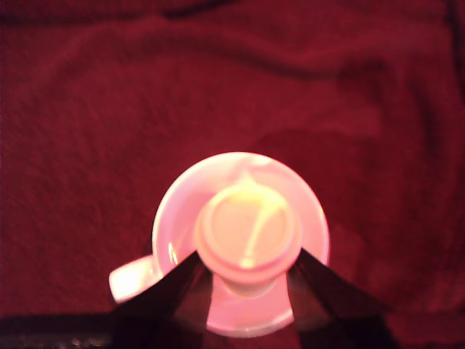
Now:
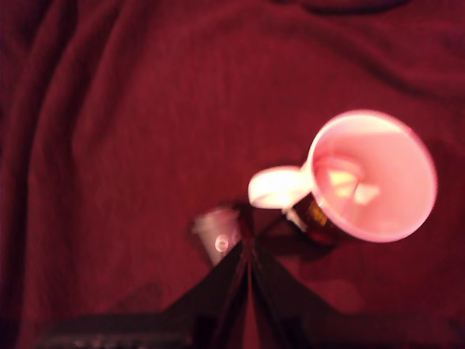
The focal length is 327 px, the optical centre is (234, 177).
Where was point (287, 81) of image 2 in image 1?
[161, 111]
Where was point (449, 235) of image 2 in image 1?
[395, 238]
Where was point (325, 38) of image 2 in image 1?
[196, 43]
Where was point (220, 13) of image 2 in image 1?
[62, 54]
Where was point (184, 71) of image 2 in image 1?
[32, 140]
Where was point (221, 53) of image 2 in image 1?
[73, 103]
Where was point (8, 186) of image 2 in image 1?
out of view
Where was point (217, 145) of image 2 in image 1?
[91, 219]
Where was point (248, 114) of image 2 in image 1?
[122, 167]
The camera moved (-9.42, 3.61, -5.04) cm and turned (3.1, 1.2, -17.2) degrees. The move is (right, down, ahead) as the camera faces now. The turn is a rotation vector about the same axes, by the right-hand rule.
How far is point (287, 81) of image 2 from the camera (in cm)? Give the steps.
In image 1: (161, 111)
Lens distortion: small
Corrected for the turn = (161, 111) rotated by (-3.1, -1.2, 17.2) degrees = (175, 109)
Disparity in x = 175 - 287 = -112 px
Pixels from centre = 175 - 234 = -59 px
Depth = (focal length × move right - pixels from centre × move ahead) / disparity = (327 × (-9.42) - (-59) × (-5.04)) / (-112) = (-3080.34 - 297.36) / (-112) = -3377.7 / (-112) = 30.2 cm
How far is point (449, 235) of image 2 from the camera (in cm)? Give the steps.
In image 1: (395, 238)
Lens distortion: small
Corrected for the turn = (395, 238) rotated by (-3.1, -1.2, 17.2) degrees = (361, 300)
Disparity in x = 361 - 449 = -88 px
Pixels from centre = 361 - 234 = 127 px
Depth = (focal length × move right - pixels from centre × move ahead) / disparity = (327 × (-9.42) - 127 × (-5.04)) / (-88) = (-3080.34 - (-640.08)) / (-88) = -2440.26 / (-88) = 27.7 cm
